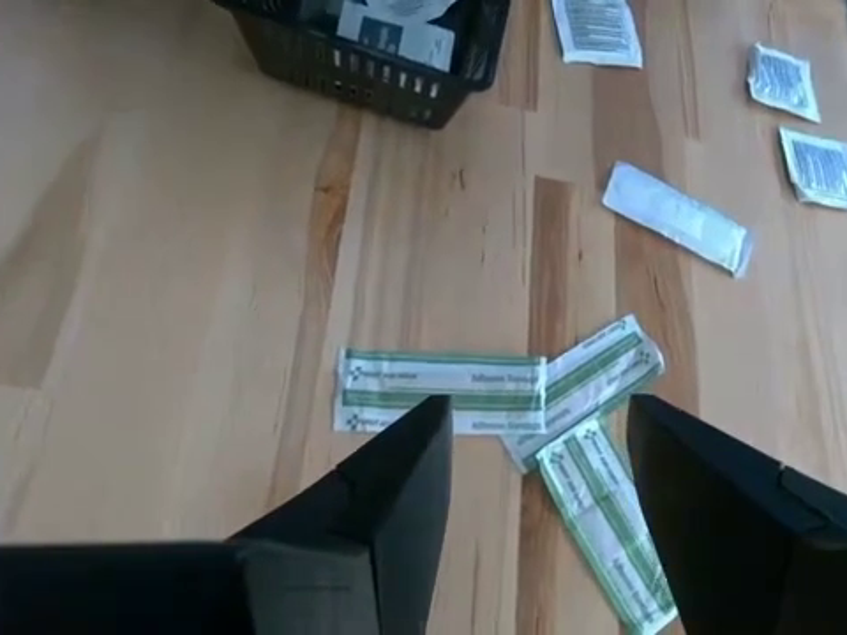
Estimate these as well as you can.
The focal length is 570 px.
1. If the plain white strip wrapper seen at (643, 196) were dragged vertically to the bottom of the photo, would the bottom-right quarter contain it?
yes
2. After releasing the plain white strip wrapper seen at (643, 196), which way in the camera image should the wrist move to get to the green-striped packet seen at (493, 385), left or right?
left
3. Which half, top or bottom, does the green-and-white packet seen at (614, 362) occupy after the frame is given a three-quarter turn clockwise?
top
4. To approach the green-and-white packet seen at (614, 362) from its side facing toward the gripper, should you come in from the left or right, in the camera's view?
left
